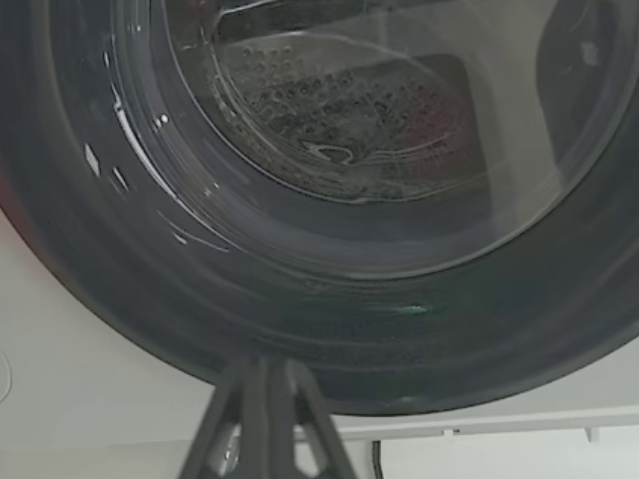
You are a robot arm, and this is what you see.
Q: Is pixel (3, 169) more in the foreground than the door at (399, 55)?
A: Yes
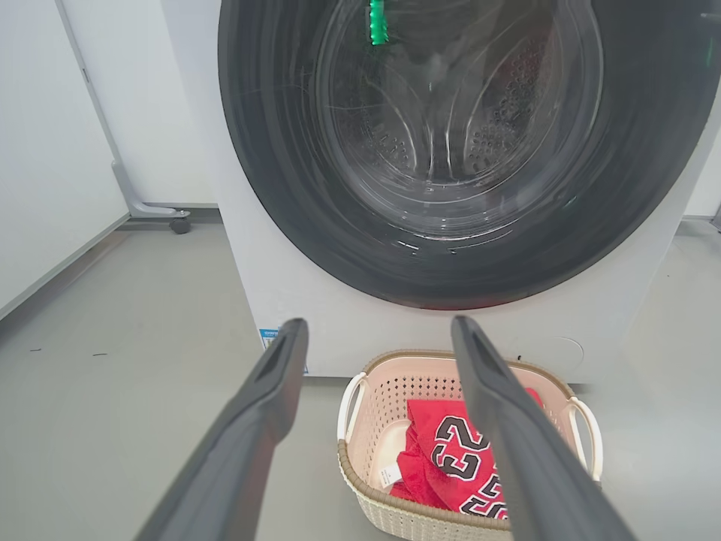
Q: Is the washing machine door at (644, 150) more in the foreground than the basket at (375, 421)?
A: Yes
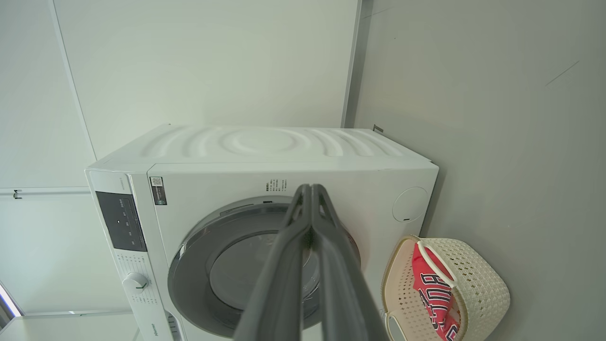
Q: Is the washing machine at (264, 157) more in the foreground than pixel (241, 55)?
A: Yes
